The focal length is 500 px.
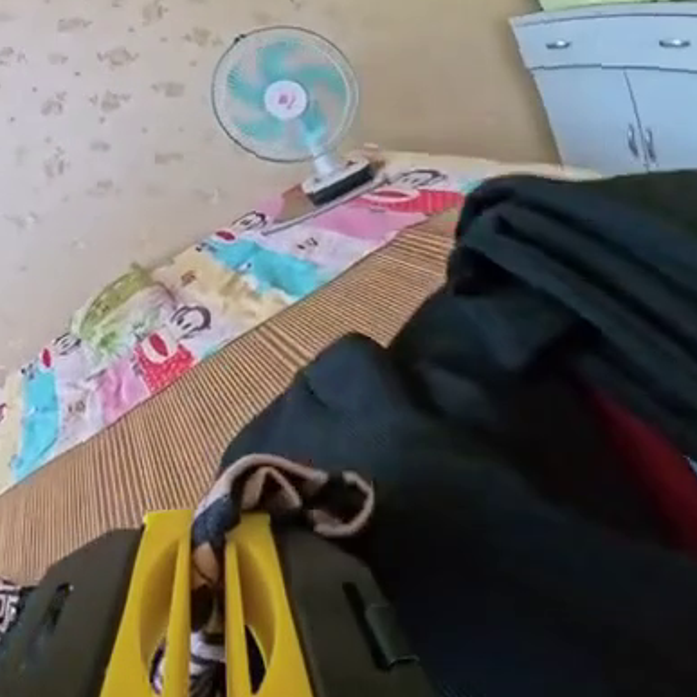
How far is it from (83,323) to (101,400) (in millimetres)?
466

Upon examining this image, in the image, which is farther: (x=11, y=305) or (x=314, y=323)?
(x=11, y=305)

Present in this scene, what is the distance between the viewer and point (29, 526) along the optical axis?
0.72 m

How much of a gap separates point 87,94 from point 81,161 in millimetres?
221

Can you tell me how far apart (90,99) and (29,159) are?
0.27 meters

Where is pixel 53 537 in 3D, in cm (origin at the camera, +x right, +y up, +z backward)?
(-47.0, -28.4, -67.1)

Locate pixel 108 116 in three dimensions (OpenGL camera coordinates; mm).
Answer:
(-687, 790, -1475)

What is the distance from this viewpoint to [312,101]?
1397mm

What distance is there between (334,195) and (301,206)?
12.0 cm

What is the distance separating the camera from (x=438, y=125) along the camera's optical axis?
1955 mm

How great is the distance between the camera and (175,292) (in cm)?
140.3

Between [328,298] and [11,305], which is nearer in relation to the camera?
[328,298]

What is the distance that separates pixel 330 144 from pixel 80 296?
0.93 meters

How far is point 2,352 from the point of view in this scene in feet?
4.90

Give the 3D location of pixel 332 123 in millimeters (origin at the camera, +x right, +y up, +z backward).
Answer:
(-16, 644, -1446)

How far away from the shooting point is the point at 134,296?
1371mm

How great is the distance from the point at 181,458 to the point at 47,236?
1166mm

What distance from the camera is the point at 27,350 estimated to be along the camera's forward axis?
1.53 meters

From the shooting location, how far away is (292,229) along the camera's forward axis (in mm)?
1437

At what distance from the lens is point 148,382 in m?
1.03
